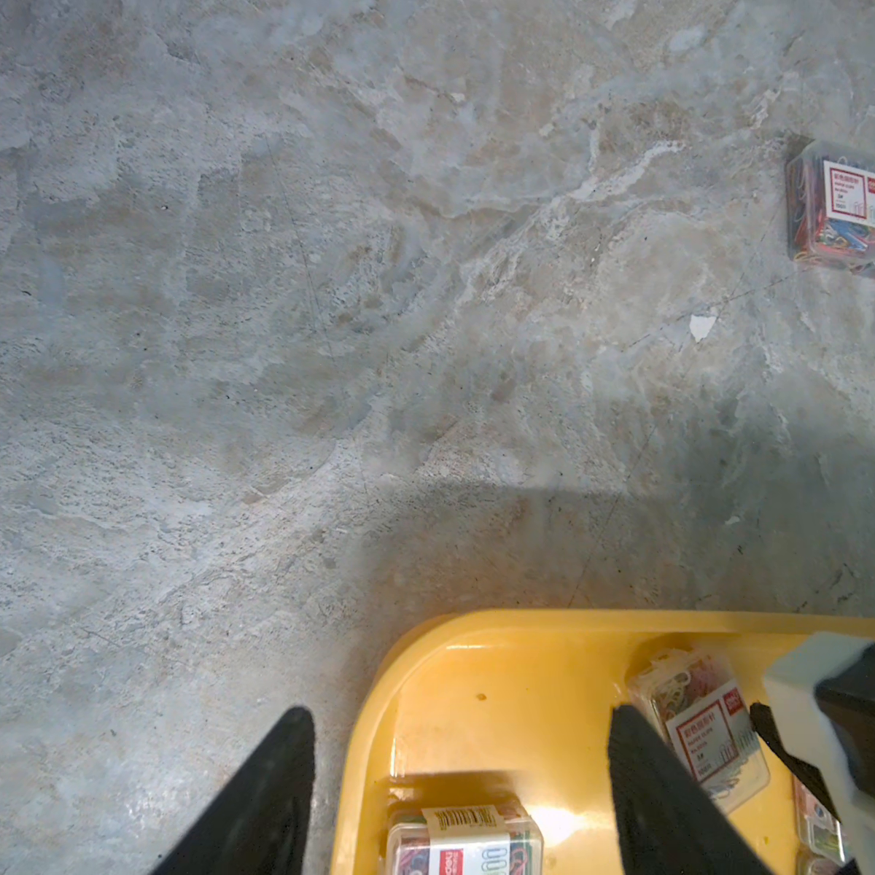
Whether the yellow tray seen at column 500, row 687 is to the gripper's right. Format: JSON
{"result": true}
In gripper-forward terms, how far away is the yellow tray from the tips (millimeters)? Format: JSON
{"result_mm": 102}
